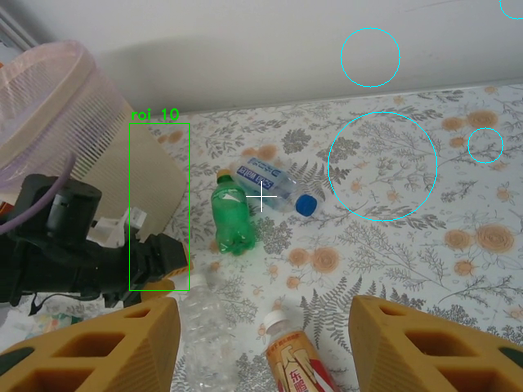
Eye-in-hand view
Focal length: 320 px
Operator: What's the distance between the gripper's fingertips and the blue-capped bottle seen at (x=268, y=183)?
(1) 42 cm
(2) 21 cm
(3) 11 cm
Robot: 1
